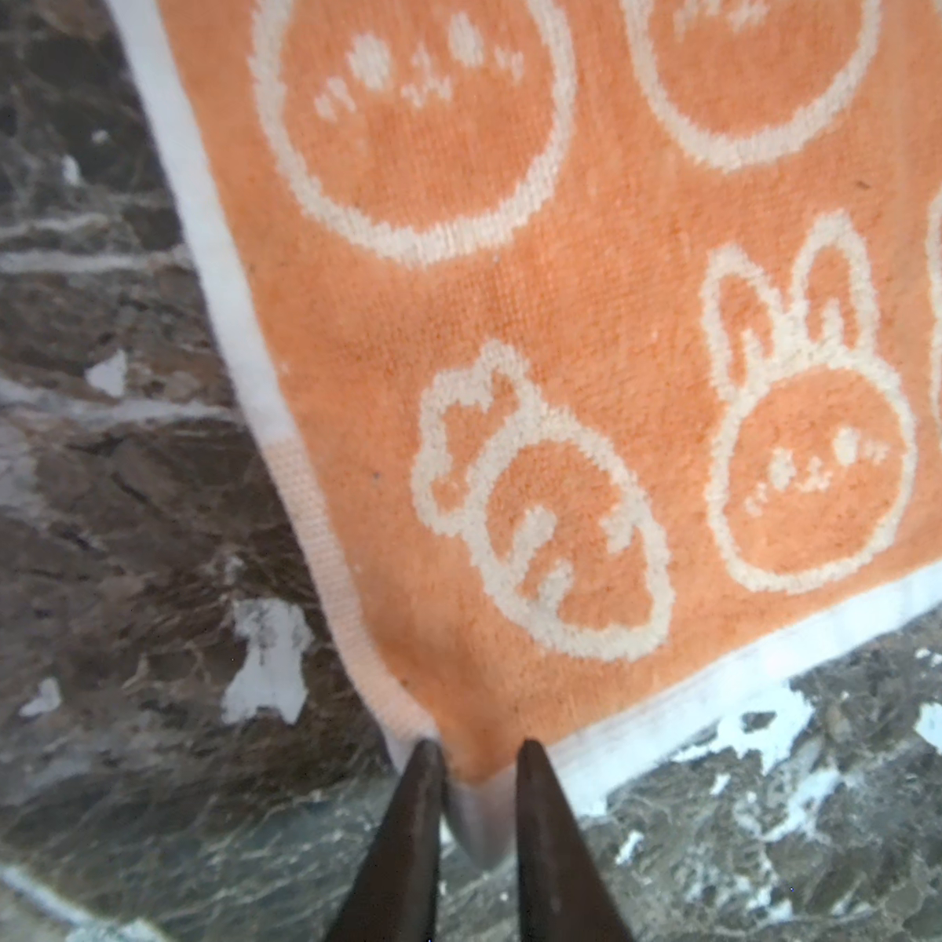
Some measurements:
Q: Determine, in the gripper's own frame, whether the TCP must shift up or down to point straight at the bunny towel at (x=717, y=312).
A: Up
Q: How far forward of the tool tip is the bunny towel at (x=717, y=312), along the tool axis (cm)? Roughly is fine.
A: About 4 cm
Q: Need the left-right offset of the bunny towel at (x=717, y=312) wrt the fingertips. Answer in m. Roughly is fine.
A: 0.05 m to the right
